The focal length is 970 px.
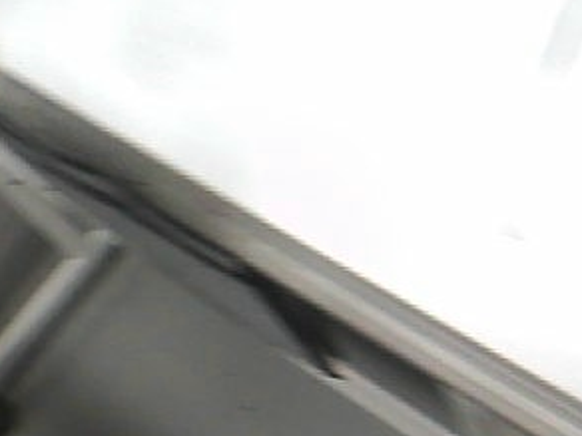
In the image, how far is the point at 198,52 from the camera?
0.361 meters

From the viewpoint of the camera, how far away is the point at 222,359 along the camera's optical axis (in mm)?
1347

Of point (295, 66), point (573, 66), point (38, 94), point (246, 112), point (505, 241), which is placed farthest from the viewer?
point (38, 94)

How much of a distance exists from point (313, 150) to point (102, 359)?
1128 millimetres

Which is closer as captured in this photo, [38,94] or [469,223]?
[469,223]

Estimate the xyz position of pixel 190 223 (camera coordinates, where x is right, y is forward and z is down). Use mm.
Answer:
(-40, 390, 2)

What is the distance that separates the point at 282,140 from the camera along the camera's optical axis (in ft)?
1.136

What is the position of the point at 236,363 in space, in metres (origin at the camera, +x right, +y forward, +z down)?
(-0.076, 1.335, 0.201)

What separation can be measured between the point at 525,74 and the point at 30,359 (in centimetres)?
127.6

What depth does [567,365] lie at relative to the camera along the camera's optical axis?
0.295 m

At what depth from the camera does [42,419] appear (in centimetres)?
138.6

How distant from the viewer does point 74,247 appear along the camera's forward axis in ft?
4.621

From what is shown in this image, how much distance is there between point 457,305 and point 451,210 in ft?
0.106

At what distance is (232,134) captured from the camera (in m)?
0.363

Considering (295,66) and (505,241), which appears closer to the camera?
(505,241)

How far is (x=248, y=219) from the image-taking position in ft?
1.217

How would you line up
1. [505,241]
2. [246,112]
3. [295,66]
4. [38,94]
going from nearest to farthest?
[505,241] → [295,66] → [246,112] → [38,94]

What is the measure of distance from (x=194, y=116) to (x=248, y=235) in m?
0.050

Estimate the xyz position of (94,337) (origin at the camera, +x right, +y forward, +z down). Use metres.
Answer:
(-0.291, 1.428, 0.177)

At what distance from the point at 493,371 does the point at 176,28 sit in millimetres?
169

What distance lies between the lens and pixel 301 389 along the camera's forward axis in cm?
128.6

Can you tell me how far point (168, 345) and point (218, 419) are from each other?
0.470 feet

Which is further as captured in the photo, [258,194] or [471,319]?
[258,194]
